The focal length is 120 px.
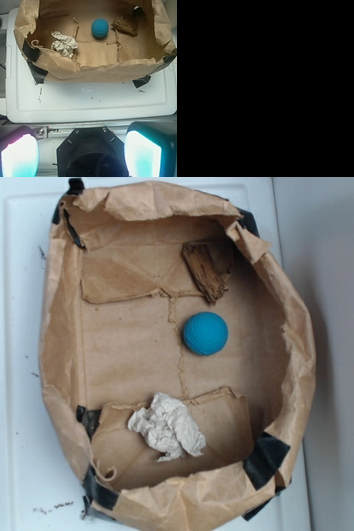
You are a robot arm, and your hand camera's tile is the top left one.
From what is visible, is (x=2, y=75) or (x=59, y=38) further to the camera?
(x=2, y=75)

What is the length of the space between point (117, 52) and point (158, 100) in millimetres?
150

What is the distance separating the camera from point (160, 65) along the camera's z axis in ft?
0.581

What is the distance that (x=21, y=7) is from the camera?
178 mm

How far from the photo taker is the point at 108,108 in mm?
288

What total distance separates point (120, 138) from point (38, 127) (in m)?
0.194

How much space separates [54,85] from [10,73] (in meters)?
0.116

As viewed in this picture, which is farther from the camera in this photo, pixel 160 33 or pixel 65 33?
pixel 65 33

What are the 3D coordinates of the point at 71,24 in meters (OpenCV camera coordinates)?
(-0.041, -0.159, 0.294)

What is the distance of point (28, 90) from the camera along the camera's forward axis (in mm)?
277

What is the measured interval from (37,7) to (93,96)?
20.5 centimetres

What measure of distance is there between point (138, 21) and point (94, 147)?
0.301 m

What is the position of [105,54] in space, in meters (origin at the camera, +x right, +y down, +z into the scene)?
(0.041, -0.081, 0.298)

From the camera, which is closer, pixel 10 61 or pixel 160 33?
pixel 160 33

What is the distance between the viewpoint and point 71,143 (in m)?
0.257

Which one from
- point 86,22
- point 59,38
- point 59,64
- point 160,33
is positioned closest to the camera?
point 59,64

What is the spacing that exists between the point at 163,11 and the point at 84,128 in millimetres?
268

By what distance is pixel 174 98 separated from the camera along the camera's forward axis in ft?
0.993

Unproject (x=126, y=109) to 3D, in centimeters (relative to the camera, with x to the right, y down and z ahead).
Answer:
(8.9, 4.9, 29.1)

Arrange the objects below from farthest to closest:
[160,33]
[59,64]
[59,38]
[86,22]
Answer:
[86,22] → [59,38] → [160,33] → [59,64]

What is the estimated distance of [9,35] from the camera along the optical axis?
285mm

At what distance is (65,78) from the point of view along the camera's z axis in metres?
0.191

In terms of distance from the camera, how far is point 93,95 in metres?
0.288
